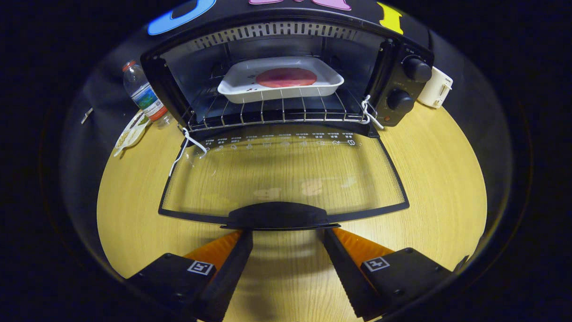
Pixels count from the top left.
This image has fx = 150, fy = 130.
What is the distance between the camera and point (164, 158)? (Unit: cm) Around 21.8 cm.
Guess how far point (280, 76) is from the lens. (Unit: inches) Around 6.7 in.
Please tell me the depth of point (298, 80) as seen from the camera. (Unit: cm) Around 16.3 cm.
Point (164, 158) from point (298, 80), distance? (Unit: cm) Around 26.3 cm.
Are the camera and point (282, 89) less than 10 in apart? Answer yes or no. Yes.
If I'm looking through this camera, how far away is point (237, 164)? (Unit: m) Around 0.200 m.
